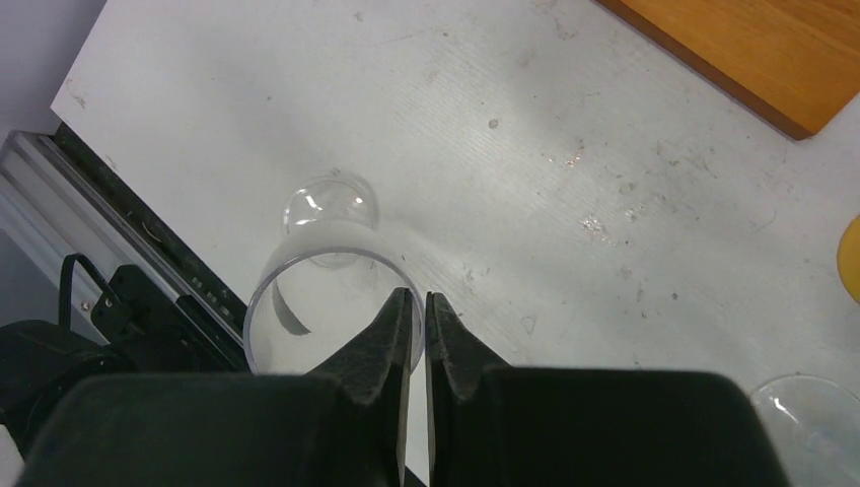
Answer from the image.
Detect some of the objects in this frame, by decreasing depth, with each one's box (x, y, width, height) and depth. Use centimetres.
1. yellow round object: [837, 216, 23, 86]; 25.7 cm
2. wooden cutting board: [596, 0, 264, 139]; 24.7 cm

